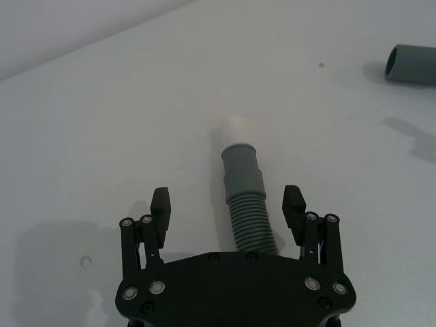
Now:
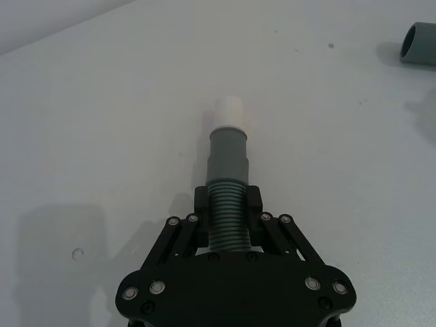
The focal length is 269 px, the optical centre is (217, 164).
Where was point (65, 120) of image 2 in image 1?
[72, 137]
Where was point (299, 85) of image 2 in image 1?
[292, 102]
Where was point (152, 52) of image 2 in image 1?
[154, 72]
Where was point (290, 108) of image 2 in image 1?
[283, 123]
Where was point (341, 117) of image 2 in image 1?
[331, 131]
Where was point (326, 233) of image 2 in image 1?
hidden
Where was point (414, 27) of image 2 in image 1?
[396, 49]
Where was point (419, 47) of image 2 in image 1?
[400, 67]
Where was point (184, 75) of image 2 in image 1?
[185, 94]
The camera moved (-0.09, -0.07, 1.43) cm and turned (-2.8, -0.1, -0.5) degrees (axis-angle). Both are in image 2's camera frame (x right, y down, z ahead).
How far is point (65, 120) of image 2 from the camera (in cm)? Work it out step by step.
Match in image 1: (72, 137)
Lens distortion: small
Without the rotation = (72, 137) rotated by (2.8, 0.1, 0.5) degrees = (72, 122)
Disparity in x = 72 - 65 = 7 px, too small to triangulate
Estimated depth ≈ 23.6 cm
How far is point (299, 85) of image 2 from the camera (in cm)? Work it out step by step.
Match in image 1: (292, 102)
Lens distortion: small
Without the rotation = (292, 102) rotated by (2.8, 0.1, 0.5) degrees = (294, 89)
Disparity in x = 294 - 299 = -5 px, too small to triangulate
Estimated depth ≈ 23.3 cm
